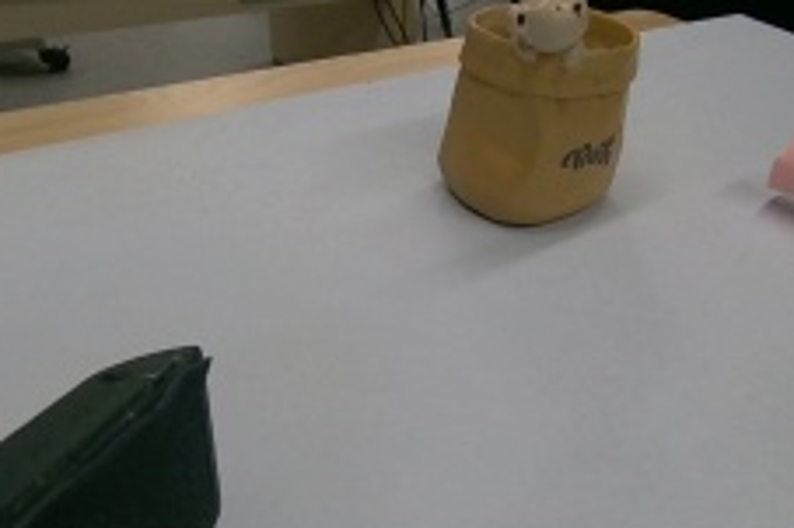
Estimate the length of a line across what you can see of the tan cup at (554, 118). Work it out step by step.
True size ≈ 7.4 cm
Opposite edges: (451, 96), (619, 132)
Apparent size = sqrt((619 - 451)^2 + (132 - 96)^2) = 172 px
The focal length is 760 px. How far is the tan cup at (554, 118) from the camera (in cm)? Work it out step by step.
Distance from the camera = focal length * true size / apparent size = 760 * 7.4 / 172 = 32.7 cm
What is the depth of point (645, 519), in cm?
21.9
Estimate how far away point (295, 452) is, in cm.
22.4
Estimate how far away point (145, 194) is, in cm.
33.0
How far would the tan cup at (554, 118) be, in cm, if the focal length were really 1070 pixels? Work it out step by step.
Distance from the camera = focal length * true size / apparent size = 1070 * 7.4 / 172 = 46.0 cm
